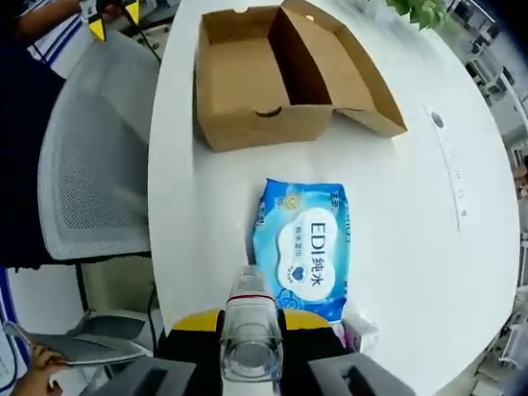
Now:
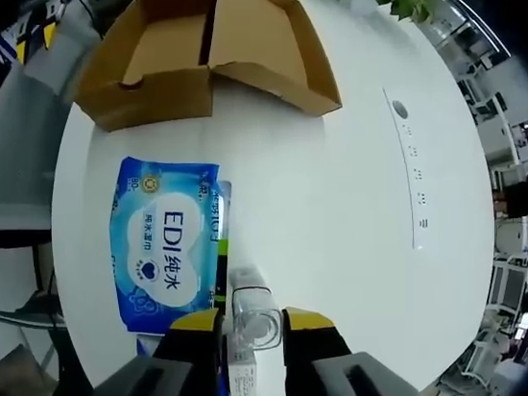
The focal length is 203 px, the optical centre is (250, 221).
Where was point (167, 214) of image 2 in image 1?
[313, 225]
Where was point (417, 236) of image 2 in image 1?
[460, 225]
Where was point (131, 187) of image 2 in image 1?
[277, 205]
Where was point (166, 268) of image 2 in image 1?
[313, 269]
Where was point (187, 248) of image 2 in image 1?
[328, 250]
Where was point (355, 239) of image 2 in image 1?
[423, 231]
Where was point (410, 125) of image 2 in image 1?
[446, 133]
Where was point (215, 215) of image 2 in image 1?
[348, 223]
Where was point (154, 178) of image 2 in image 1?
[295, 196]
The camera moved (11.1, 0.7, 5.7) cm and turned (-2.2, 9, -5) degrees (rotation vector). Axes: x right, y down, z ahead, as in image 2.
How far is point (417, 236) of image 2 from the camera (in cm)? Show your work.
In image 1: (460, 225)
Lens distortion: too large to triangulate
Depth by eye ≈ 24.5 cm
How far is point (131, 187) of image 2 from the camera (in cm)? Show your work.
In image 1: (277, 205)
Lens distortion: too large to triangulate
Depth by eye ≈ 16.8 cm
